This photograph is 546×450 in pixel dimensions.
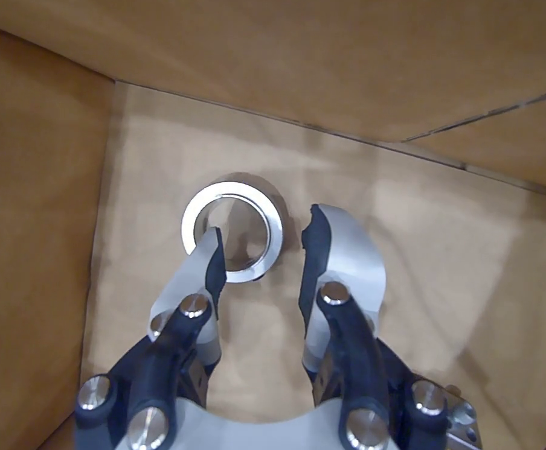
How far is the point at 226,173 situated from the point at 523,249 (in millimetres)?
149

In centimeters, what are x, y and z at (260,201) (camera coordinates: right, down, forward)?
(-0.7, -1.0, 13.1)

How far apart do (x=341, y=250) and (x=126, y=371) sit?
2.76 inches

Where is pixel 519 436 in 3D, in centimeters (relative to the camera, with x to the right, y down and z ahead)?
(14.2, 12.1, 14.8)

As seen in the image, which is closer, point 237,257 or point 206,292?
point 206,292

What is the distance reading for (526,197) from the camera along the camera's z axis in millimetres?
127

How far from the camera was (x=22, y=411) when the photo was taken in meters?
0.135

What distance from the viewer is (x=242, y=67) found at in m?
0.076

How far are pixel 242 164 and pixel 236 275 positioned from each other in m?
0.054

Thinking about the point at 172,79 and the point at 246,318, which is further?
the point at 246,318

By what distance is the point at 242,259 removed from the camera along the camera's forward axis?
0.149 m

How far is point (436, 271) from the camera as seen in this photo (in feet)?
0.454

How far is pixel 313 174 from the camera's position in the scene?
0.452ft

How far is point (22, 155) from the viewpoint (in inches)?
4.11

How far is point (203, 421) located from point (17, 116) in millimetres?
119

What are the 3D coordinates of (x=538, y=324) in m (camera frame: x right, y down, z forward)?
(0.135, 0.050, 0.136)

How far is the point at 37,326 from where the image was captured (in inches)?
5.25

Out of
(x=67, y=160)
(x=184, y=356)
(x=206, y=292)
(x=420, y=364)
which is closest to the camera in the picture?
(x=184, y=356)

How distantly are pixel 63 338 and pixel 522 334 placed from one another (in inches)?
9.75

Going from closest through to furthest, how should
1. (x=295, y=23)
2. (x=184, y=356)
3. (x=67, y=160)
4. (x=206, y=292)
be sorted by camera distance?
(x=295, y=23) → (x=184, y=356) → (x=206, y=292) → (x=67, y=160)

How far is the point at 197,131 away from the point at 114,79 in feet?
0.152

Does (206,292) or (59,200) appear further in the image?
(59,200)

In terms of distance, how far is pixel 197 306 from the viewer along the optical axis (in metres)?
0.087
